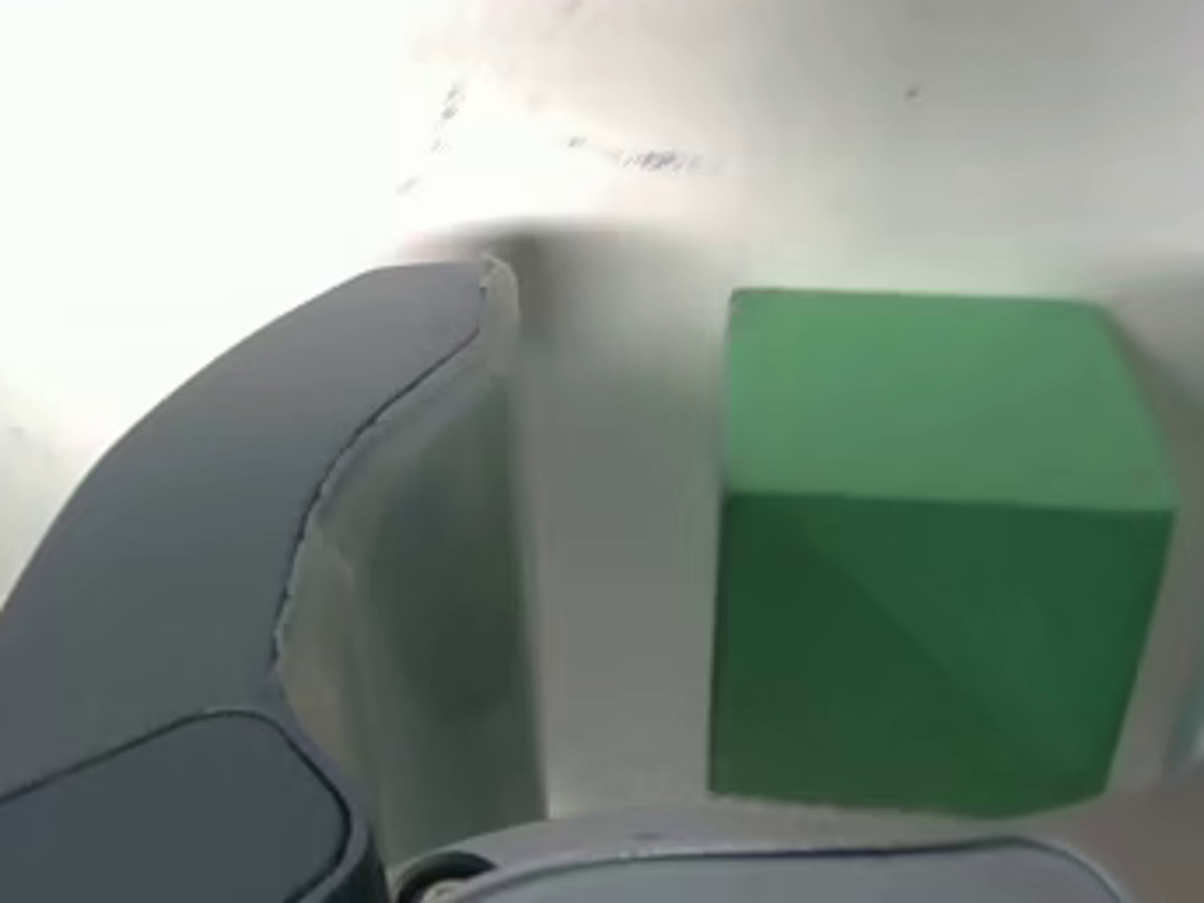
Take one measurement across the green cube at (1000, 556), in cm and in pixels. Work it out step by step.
Actual size ≈ 3.7 cm
Edge pixels: (718, 543), (1162, 565)
Apparent size = √((1162 − 718)² + (565 − 543)²) = 445 px
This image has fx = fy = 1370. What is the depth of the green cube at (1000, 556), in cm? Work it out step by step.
Depth = focal length × actual size / apparent size = 1370 × 3.7 / 445 = 11.4 cm
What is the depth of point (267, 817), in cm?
6.9
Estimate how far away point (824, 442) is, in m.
0.122
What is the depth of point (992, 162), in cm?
14.2
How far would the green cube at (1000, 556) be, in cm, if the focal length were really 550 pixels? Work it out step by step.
Depth = focal length × actual size / apparent size = 550 × 3.7 / 445 = 4.6 cm
